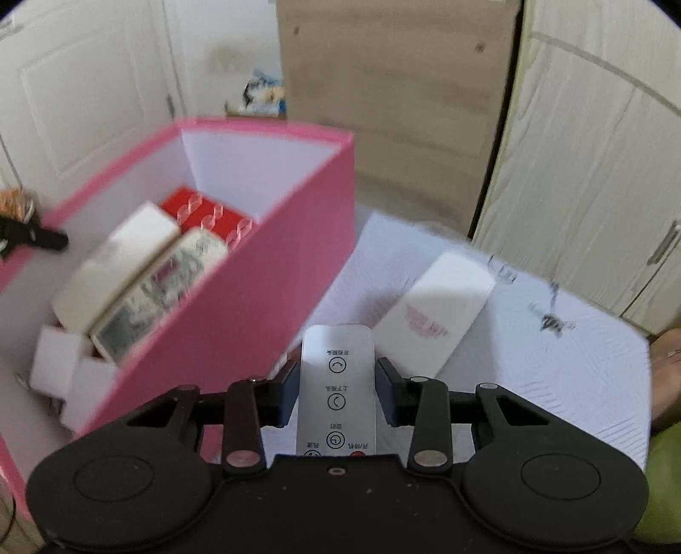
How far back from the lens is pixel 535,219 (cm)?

48.3 cm.

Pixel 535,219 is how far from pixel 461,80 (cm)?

27.9 cm.

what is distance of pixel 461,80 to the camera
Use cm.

40.3 cm.

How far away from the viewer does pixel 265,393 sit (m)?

0.096 m.

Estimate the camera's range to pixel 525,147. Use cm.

40.7 cm.

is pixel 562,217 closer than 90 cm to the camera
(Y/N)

Y.

